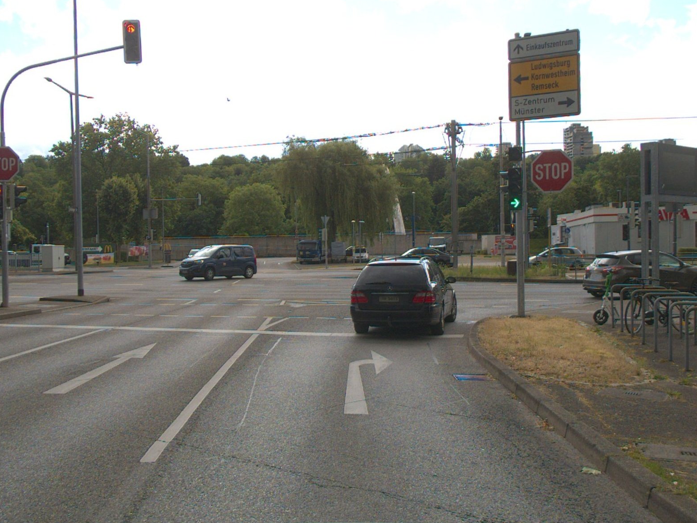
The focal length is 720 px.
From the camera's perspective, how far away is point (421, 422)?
22.9 ft

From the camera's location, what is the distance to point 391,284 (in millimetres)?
13548

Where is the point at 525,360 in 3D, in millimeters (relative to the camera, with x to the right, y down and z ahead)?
(2548, 1356, 10476)

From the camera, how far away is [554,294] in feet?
83.9

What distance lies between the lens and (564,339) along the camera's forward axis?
1243 centimetres

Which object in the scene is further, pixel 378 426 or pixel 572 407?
pixel 572 407

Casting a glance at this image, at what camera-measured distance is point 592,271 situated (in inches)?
938

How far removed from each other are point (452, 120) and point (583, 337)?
28.0 meters

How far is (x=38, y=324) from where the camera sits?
16.4m

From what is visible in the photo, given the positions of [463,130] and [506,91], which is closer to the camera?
[506,91]

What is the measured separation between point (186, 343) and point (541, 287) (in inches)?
751

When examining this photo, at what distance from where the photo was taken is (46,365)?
1002cm

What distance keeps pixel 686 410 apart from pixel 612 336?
6.16m

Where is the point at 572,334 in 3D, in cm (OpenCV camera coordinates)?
(401, 125, 1306)

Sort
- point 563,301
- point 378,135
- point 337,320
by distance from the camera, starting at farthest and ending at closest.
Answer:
point 378,135 → point 563,301 → point 337,320

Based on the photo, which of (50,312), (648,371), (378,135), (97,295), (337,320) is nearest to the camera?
(648,371)

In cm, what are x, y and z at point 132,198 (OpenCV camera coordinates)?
(-2188, -607, 7229)

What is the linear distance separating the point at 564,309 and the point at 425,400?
1277cm

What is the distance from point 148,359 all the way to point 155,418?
4081 mm

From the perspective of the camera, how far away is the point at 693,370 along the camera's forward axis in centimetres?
1024

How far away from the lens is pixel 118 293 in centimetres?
2916

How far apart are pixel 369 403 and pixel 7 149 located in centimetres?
1521

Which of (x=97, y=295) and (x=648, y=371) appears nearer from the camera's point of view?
(x=648, y=371)
